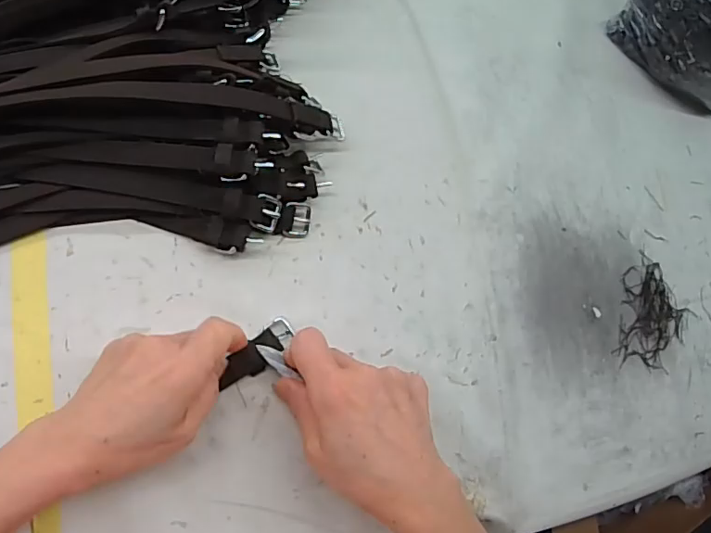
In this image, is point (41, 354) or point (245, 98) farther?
point (245, 98)

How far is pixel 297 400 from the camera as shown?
323 millimetres

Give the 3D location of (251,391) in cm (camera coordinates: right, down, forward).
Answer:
(-6.2, 7.6, 33.8)

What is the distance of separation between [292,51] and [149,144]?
15.3 cm

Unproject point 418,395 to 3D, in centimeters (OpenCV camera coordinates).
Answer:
(3.8, 7.2, 32.0)

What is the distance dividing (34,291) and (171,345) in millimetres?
116

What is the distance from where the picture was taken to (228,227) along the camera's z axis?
352mm

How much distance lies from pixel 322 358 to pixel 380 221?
135mm

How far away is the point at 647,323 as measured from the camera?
0.491 m

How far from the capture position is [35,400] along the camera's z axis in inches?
11.54

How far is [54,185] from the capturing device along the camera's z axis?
1.064ft

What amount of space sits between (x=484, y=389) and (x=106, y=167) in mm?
299

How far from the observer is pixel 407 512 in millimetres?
282

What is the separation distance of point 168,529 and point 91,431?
96 mm

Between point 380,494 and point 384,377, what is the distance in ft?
0.209

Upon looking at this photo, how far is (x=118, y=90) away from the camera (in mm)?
330

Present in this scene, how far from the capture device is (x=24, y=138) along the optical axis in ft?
1.032

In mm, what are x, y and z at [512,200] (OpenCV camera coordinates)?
(134, -55, 465)

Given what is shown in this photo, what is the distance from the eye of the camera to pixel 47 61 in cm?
32.4
